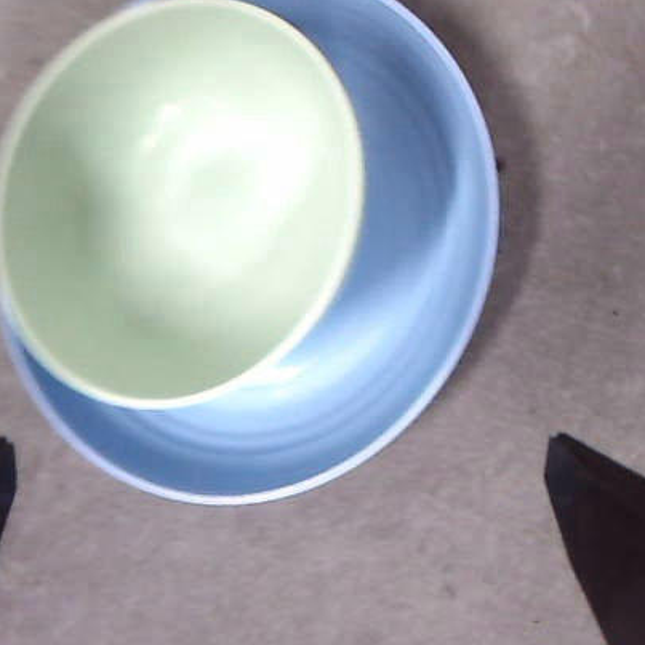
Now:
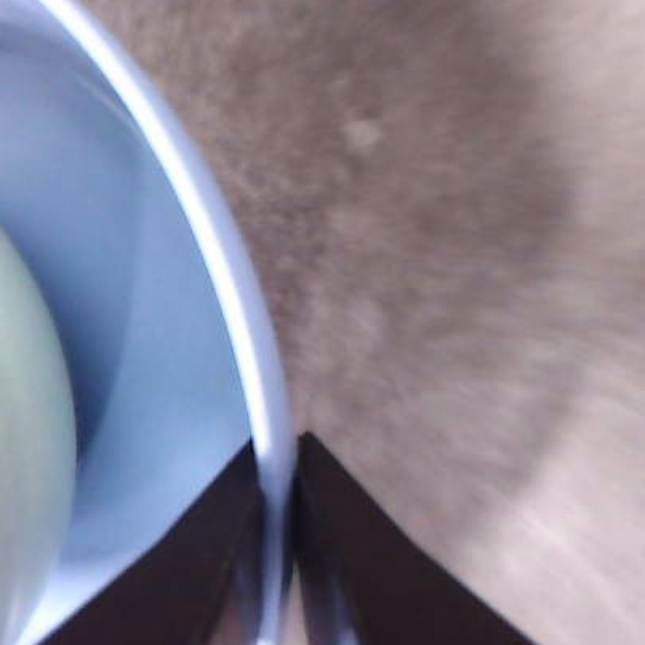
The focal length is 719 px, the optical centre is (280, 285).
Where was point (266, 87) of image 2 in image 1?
out of view
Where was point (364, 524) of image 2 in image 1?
on the gripper
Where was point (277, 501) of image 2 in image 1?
moved
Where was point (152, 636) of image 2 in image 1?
on the gripper
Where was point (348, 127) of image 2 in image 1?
out of view
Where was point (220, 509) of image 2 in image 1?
on the gripper
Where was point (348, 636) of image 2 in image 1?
on the gripper
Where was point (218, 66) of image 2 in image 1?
out of view
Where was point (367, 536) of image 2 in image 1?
on the gripper
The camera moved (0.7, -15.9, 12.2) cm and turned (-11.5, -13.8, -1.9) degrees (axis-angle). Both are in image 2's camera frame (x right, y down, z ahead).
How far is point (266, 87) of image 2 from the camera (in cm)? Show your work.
Match in image 1: out of view, so can't triangulate
Estimated depth ≈ 18.1 cm
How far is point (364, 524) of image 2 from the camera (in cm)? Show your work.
Match in image 1: it moves with the camera, so can't triangulate
Estimated depth ≈ 9.0 cm
